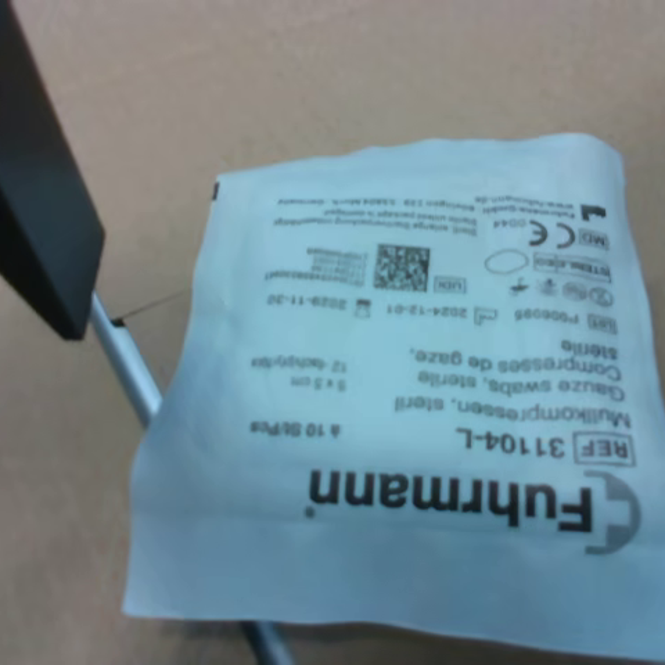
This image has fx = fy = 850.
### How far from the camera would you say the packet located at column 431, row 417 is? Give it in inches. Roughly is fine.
4

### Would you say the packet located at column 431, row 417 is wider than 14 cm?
no

